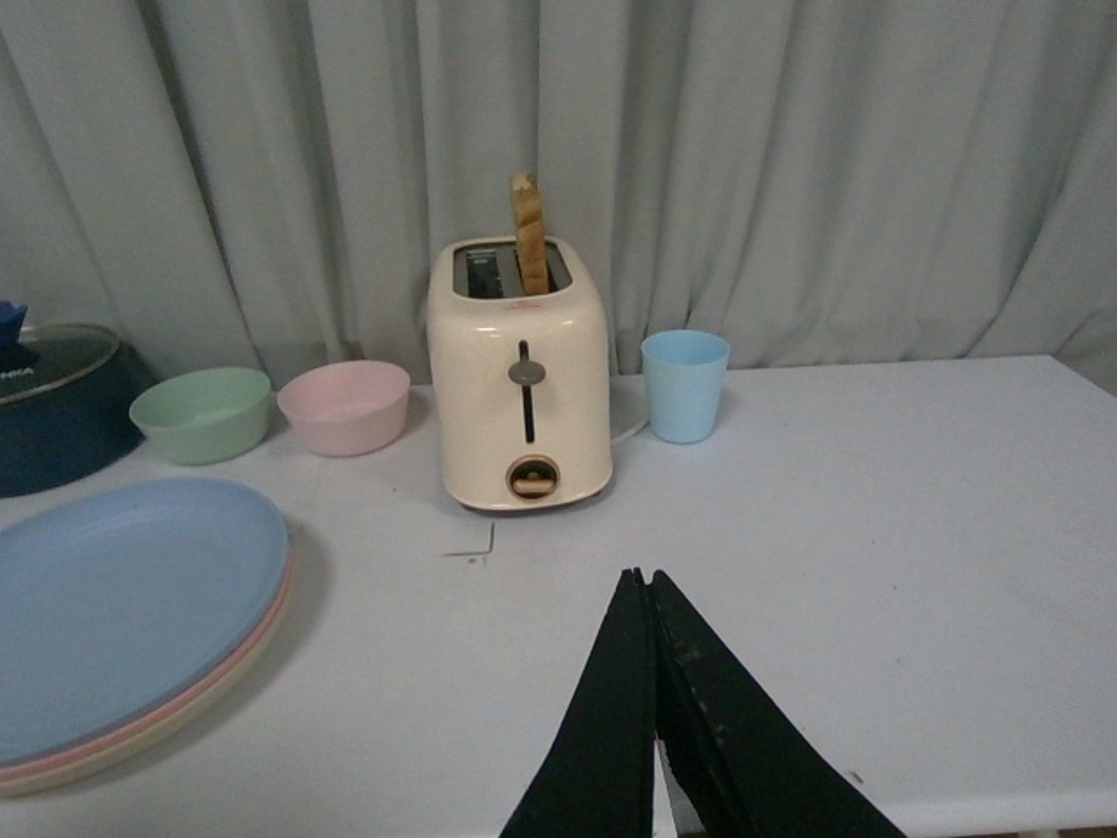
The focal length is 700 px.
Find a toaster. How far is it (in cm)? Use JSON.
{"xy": [517, 358], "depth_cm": 46.7}
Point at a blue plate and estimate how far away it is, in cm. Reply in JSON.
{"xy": [133, 585], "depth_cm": 47.5}
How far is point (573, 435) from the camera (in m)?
0.502
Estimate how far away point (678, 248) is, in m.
0.654
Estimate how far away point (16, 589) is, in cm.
47.3
